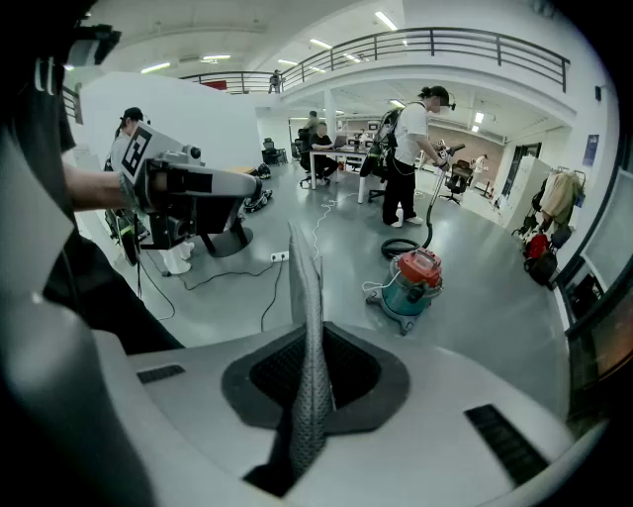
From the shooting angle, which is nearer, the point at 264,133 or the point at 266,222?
the point at 266,222

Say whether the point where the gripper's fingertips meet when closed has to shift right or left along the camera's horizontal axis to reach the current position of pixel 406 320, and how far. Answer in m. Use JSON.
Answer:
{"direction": "right", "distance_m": 0.546}

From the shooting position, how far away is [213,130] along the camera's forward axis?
2298mm

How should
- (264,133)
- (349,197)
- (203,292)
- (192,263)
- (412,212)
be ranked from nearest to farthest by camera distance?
1. (203,292)
2. (192,263)
3. (412,212)
4. (349,197)
5. (264,133)

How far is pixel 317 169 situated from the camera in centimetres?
281.9

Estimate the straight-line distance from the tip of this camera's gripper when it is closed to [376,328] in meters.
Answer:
0.956

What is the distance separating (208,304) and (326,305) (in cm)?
95.1

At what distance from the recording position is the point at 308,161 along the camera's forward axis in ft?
9.393

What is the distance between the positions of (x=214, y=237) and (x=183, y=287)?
0.799m

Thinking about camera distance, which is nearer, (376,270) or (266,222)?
(376,270)

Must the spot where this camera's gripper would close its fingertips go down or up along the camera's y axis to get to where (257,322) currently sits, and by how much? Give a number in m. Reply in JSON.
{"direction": "down", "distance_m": 0.440}

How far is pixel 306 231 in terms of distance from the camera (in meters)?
1.732

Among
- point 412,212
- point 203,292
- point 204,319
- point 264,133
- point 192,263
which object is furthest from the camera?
point 264,133

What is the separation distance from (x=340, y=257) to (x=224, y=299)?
106.6 centimetres

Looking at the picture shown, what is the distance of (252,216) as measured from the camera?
213.3 centimetres

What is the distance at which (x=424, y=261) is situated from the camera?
67.8 cm

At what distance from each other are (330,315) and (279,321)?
13.69 inches

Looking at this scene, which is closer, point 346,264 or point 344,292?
point 344,292

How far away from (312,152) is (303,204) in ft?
3.511

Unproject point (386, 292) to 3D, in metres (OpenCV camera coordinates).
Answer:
(0.425, 0.267, 0.870)

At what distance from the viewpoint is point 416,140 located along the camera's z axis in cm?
102.9

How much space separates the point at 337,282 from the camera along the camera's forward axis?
1.159 m

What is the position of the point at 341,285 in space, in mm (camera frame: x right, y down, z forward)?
(183, 277, 1135)

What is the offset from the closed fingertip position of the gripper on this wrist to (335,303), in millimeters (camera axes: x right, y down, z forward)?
(132, 326, 914)

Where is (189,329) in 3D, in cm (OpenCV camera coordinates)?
(-96.6, 59.5, 83.7)

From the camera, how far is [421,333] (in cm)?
79.5

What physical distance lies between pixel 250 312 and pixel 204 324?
38.2 centimetres
